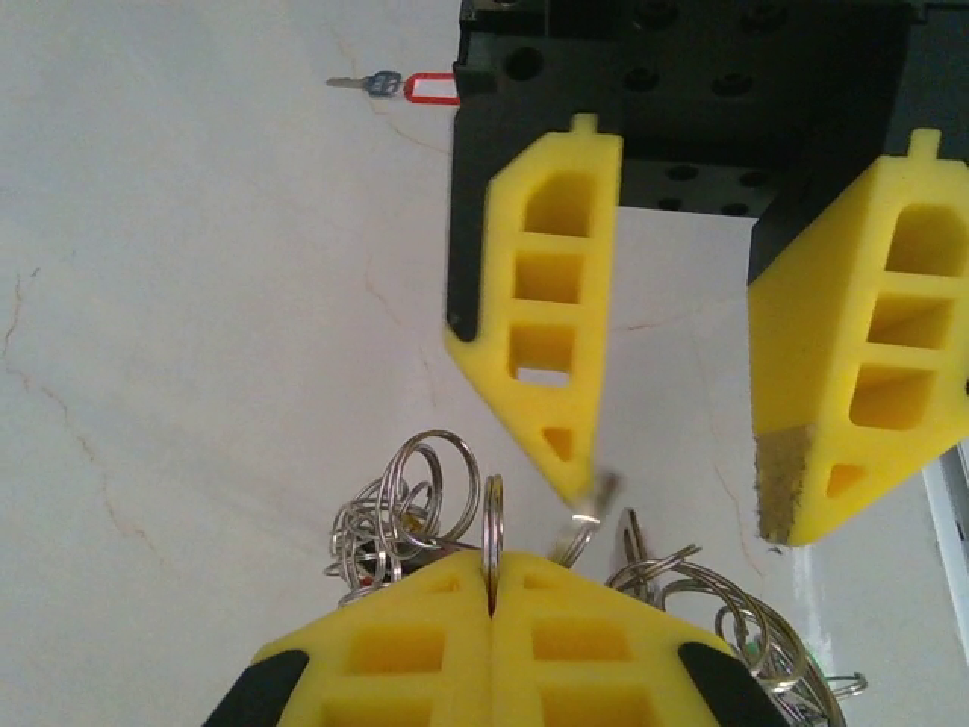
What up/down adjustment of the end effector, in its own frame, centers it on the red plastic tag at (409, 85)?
Up: 6.7 cm

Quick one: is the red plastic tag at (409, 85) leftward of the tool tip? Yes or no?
Yes

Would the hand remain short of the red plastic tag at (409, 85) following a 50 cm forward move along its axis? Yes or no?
No

